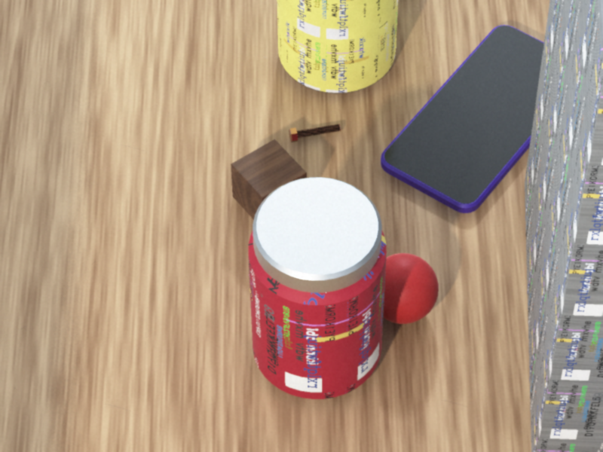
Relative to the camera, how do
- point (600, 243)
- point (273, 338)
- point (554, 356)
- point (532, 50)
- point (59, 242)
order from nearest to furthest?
point (600, 243) < point (554, 356) < point (273, 338) < point (59, 242) < point (532, 50)

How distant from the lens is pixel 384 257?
1006mm

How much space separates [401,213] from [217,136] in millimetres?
126

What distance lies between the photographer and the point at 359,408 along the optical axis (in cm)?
106.3

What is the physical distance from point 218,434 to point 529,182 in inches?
9.27

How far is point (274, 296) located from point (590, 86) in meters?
0.238

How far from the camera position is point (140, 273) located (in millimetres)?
1120

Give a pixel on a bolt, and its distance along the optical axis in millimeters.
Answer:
(312, 132), 1177 millimeters

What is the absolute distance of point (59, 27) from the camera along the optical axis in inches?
48.70

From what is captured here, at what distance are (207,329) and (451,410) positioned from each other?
0.479ft

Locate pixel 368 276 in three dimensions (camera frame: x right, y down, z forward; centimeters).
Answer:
(3.4, 2.6, 99.5)

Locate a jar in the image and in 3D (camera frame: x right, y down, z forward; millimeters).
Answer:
(316, 287), at (8, 31, 980)

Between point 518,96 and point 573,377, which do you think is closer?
point 573,377

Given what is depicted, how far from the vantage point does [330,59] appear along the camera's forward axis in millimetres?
1172

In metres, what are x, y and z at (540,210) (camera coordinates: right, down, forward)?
(0.129, -0.008, 1.046)

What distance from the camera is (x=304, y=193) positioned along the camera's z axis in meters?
1.006

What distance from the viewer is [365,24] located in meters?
1.152

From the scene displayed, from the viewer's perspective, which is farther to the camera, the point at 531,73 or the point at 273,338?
the point at 531,73

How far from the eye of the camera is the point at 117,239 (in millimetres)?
1134
